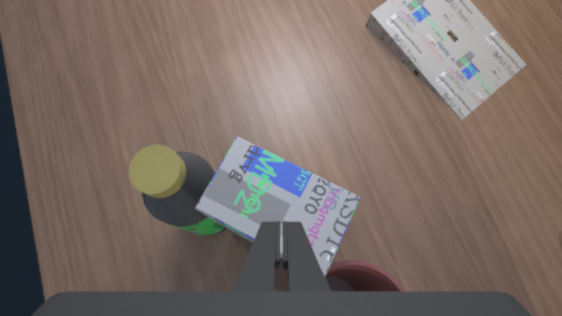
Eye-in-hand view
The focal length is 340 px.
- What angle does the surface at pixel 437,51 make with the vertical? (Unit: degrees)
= 81
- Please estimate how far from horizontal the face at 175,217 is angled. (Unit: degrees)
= 67
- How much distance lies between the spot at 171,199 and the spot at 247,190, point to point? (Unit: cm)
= 5
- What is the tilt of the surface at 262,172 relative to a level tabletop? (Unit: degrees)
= 0
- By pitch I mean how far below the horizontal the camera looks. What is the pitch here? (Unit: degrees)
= 73
